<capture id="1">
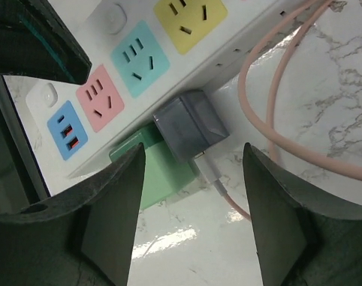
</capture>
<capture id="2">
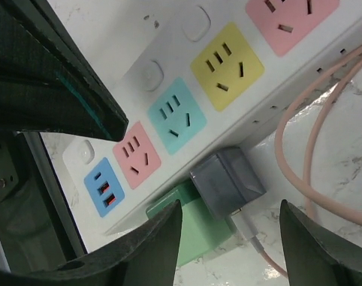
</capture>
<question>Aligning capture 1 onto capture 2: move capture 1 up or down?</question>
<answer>Down.</answer>
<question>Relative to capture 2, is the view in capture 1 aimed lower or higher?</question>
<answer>Lower.</answer>
